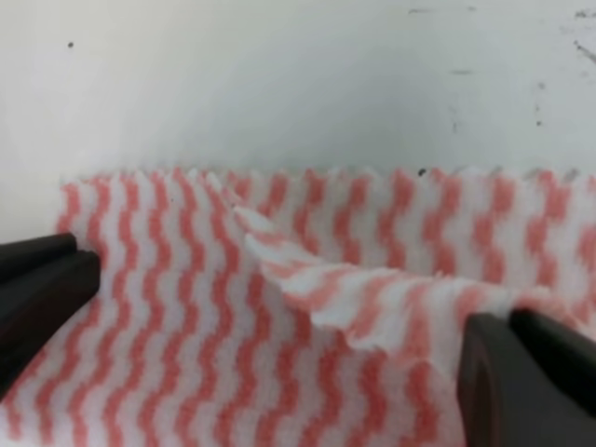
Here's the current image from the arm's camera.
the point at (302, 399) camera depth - 0.17 meters
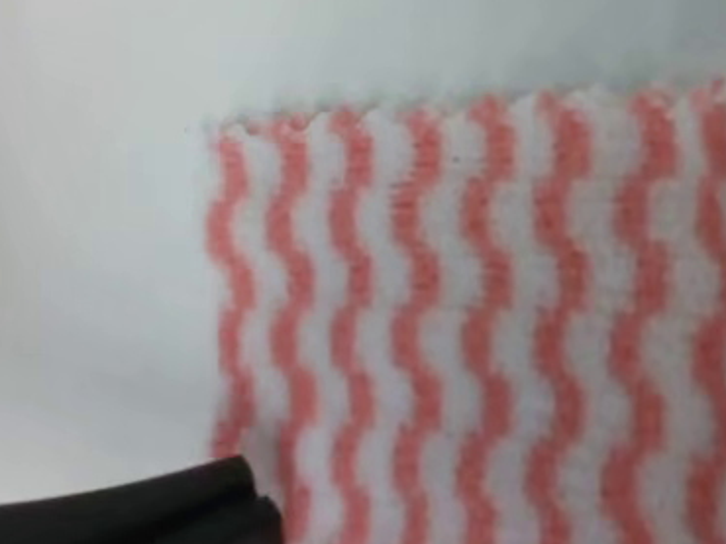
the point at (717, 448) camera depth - 0.16 meters
